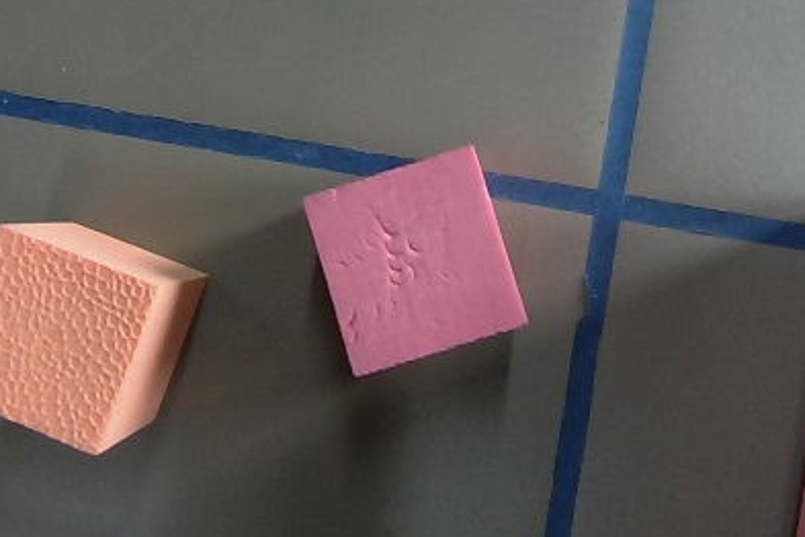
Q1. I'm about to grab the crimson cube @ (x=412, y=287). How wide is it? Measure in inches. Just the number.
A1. 2.3

